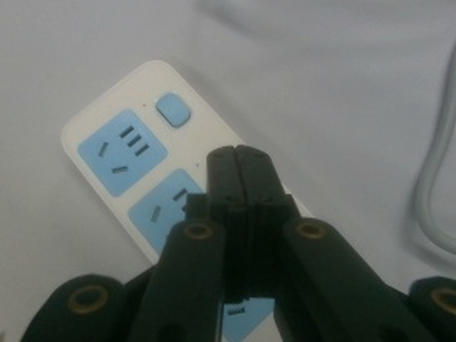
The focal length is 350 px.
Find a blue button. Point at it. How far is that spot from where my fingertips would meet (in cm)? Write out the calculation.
Where the fingertips would meet: pixel (231, 171), depth ≈ 11.2 cm
Blue button: pixel (170, 105), depth ≈ 17.5 cm
Ahead = object depth - fingertip depth = 17.5 - 11.2 = 6.3 cm
Right of the fingertips ≈ -2.6 cm
Down from the fingertips ≈ -2.9 cm
Total distance = √(ahead² + right² + down²) = √(6.3² + (-2.6)² + (-2.9)²) = 7.4 cm
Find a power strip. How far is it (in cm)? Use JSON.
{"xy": [140, 139], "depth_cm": 17.3}
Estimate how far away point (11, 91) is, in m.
0.215
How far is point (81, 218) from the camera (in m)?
0.193
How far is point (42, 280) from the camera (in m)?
0.185
